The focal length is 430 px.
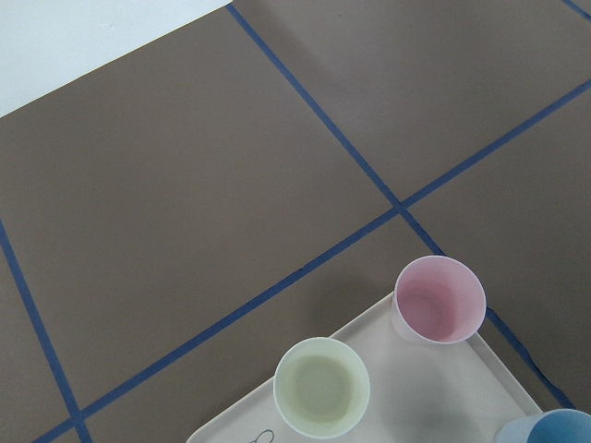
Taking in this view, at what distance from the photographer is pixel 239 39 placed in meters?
0.597

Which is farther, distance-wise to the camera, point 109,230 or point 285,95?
point 285,95

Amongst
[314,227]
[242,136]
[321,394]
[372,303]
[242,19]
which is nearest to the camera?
[321,394]

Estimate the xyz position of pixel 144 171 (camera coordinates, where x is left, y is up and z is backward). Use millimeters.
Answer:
(184, 64, -521)

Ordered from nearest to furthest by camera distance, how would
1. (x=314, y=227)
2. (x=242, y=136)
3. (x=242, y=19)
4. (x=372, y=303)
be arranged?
1. (x=372, y=303)
2. (x=314, y=227)
3. (x=242, y=136)
4. (x=242, y=19)

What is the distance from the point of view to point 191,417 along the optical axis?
0.414 m

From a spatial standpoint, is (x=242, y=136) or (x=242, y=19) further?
(x=242, y=19)

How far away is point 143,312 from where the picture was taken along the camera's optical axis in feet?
1.494

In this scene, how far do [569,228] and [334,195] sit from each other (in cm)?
26.1

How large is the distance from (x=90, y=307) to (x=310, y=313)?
0.236 m

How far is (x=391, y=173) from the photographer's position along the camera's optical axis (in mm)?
508

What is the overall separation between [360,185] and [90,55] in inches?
21.21

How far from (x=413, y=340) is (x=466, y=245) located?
5.19 inches

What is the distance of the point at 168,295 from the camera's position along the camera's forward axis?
461 mm

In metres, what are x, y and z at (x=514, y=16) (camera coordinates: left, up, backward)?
(-0.305, 0.290, -0.596)

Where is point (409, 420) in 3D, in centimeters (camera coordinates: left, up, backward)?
(-10.7, -18.6, -40.5)

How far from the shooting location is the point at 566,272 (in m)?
0.455

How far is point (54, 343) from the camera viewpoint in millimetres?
446

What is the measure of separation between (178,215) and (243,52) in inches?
9.89

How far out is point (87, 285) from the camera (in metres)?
0.469

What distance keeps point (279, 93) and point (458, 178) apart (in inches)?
9.77

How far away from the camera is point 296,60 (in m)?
0.579

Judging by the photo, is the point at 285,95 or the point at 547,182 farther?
the point at 285,95
